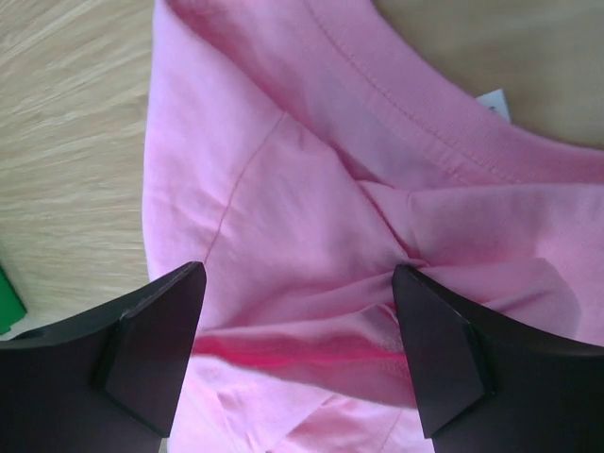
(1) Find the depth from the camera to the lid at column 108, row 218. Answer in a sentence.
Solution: I can't spot any lid.
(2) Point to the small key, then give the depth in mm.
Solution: I can't tell, because I don't see any small key.
